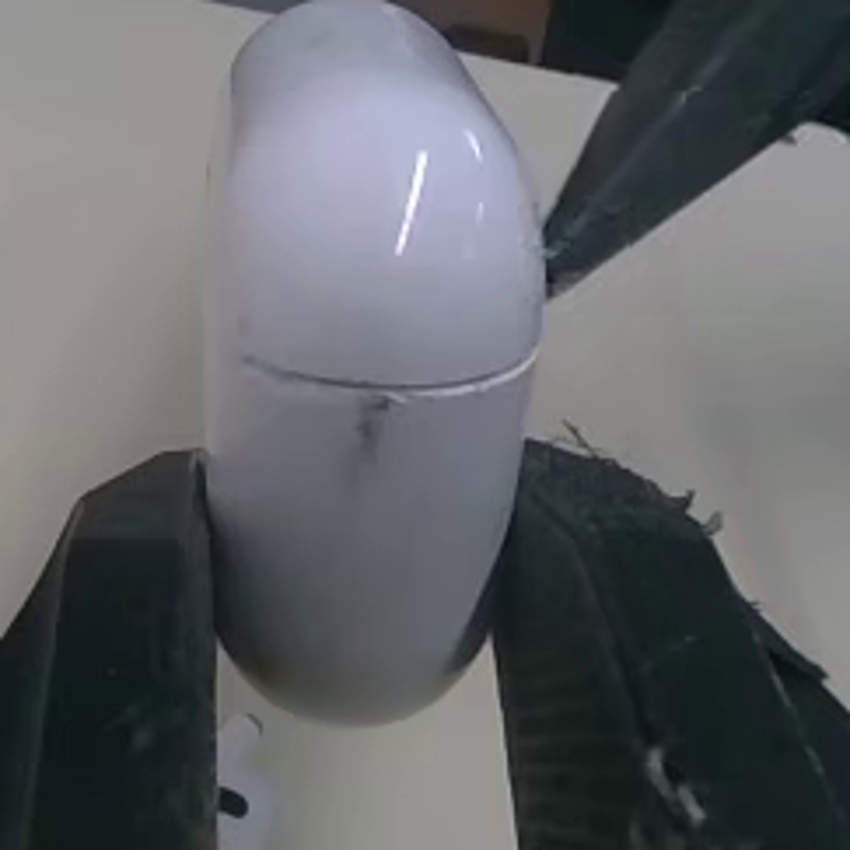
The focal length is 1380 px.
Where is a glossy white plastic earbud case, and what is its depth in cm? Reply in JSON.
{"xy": [372, 292], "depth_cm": 7.3}
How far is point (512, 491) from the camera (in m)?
0.08
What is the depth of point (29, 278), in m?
0.36
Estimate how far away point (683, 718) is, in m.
0.07
